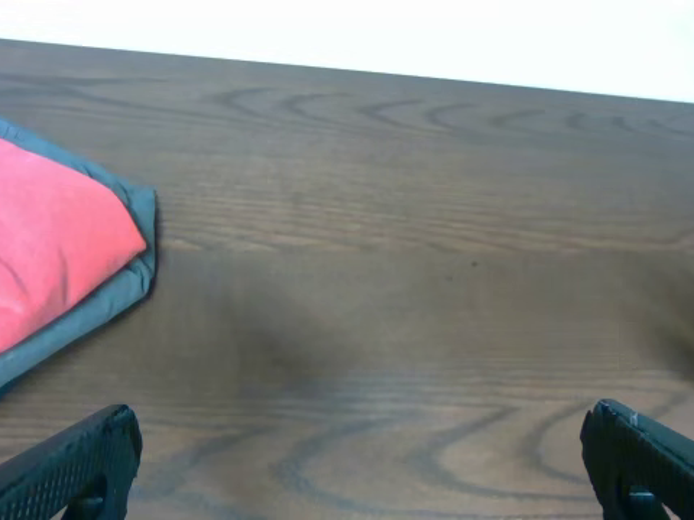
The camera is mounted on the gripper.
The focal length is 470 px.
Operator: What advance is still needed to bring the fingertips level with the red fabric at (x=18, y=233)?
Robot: About 215 mm
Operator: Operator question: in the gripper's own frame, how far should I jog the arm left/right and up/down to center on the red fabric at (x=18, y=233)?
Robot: Left by 230 mm and down by 47 mm
